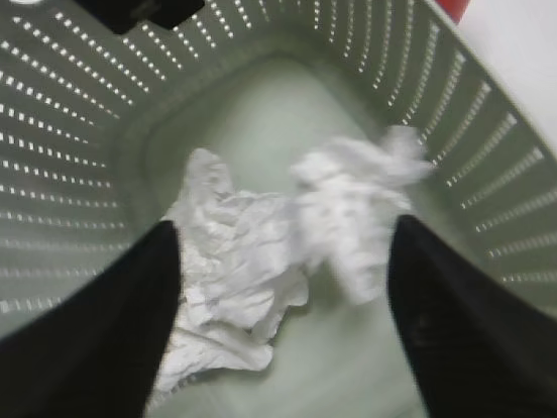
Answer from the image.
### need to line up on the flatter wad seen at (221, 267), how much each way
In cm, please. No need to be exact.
3 centimetres left; 10 centimetres down

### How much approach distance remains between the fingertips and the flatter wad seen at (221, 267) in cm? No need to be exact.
13 centimetres

